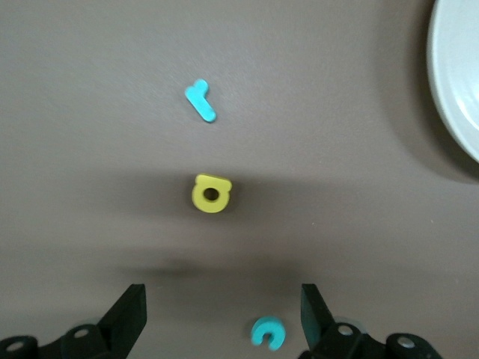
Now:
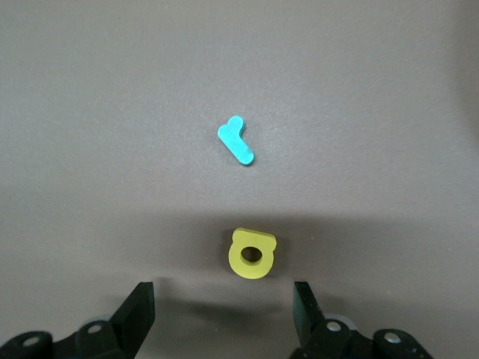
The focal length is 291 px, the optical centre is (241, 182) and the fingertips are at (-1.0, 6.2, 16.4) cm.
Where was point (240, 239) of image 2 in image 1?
[202, 182]
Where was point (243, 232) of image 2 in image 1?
[205, 176]
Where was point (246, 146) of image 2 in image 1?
[209, 105]
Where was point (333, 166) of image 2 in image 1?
[278, 126]
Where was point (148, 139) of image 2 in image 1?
[123, 94]
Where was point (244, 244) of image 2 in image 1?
[205, 186]
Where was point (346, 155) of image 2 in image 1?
[289, 118]
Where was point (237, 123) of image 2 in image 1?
[202, 85]
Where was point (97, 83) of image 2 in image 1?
[73, 38]
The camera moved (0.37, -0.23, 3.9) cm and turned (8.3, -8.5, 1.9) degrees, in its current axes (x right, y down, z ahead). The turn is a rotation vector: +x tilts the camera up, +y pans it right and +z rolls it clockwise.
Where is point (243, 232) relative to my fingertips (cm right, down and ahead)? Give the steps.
Same point in image 1: (205, 176)
Lens distortion: small
Without the rotation = (205, 176) rotated by (-8.3, 8.5, -1.9) degrees = (249, 219)
Disparity in y = 219 − 232 = -13 px
Pixels from centre = 219 − 182 = 37 px
Depth = (focal length × move down − pixels from centre × move ahead) / disparity = (291 × (-0.23) − 37 × 3.9) / (-13) = (-66.93 − 144.3) / (-13) = -211.23 / (-13) = 16.2 cm
Right of the camera = (x − centre x) × depth / focal length = (243 − 241) × 16.2 / 291 = 0.1 cm
Down from the camera = (y − centre y) × depth / focal length = (232 − 182) × 16.2 / 291 = 2.8 cm
From the fingertips = (right, down, depth) − fingertips = (0.1, 2.8, 16.2) − (-1.0, 6.2, 16.4) = (1.1, -3.4, -0.2) cm
Would the fingertips close on that exact spot? no
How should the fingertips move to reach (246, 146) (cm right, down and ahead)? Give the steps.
Same point in image 1: (209, 105)
Lens distortion: small
Without the rotation = (209, 105) rotated by (-8.3, 8.5, -1.9) degrees = (251, 149)
Disparity in x = 251 − 246 = 5 px, too small to triangulate
Depth by eye ≈ 15.7 cm
Right of the camera = (x − centre x) × depth / focal length = (246 − 241) × 15.7 / 291 = 0.3 cm
Down from the camera = (y − centre y) × depth / focal length = (146 − 182) × 15.7 / 291 = -1.9 cm
From the fingertips = (right, down, depth) − fingertips = (0.3, -1.9, 15.7) − (-1.0, 6.2, 16.4) = (1.3, -8.1, -0.7) cm
Would the fingertips close on that exact spot? no
